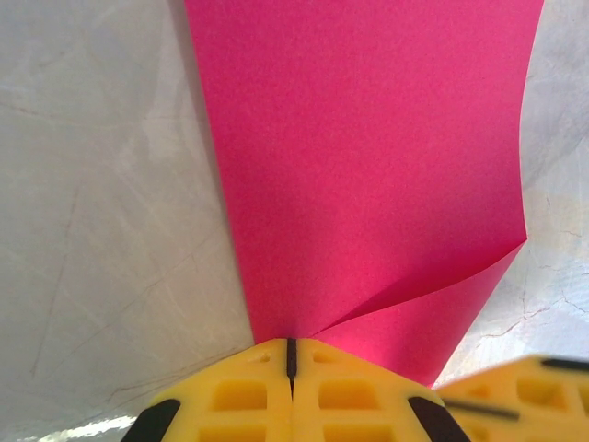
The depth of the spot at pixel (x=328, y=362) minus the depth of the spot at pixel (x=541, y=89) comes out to -3.2 cm.
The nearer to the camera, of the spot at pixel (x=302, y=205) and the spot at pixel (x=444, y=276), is the spot at pixel (x=302, y=205).
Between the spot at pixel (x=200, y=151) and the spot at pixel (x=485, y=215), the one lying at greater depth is the spot at pixel (x=485, y=215).
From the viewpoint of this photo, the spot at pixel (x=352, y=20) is 6.9 cm away.
